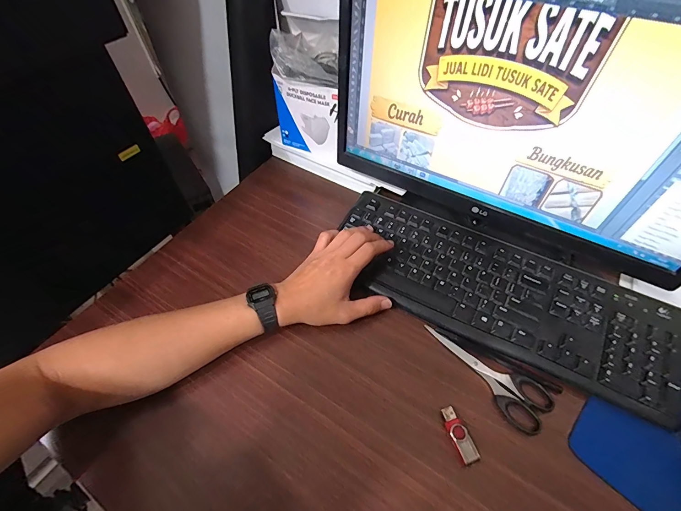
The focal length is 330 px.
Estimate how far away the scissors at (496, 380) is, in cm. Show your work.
Opposite edges: (427, 325), (537, 434)
True size parallel to the image plane ≈ 18.0 cm
Size in pixels = sqrt((537 - 427)^2 + (434 - 325)^2) = 155 px
Depth = focal length * true size / size in pixels = 330 * 18.0 / 155 = 38.3 cm
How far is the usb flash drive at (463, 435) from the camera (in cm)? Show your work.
Opposite edges: (444, 407), (474, 462)
True size parallel to the image plane ≈ 6.5 cm
Size in pixels = sqrt((474 - 444)^2 + (462 - 407)^2) = 63 px
Depth = focal length * true size / size in pixels = 330 * 6.5 / 63 = 34.0 cm
